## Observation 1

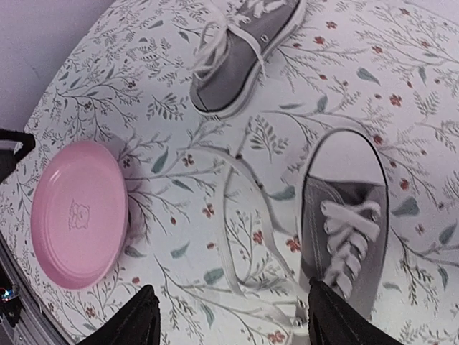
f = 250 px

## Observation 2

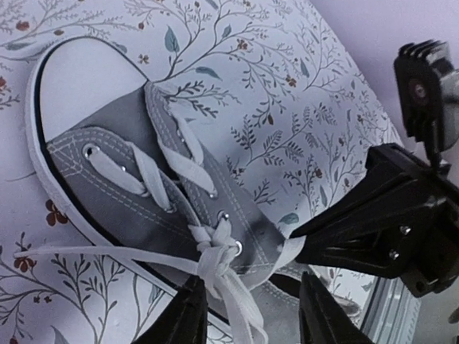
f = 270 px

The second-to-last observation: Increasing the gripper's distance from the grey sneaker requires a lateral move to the left.
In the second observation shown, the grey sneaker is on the left.
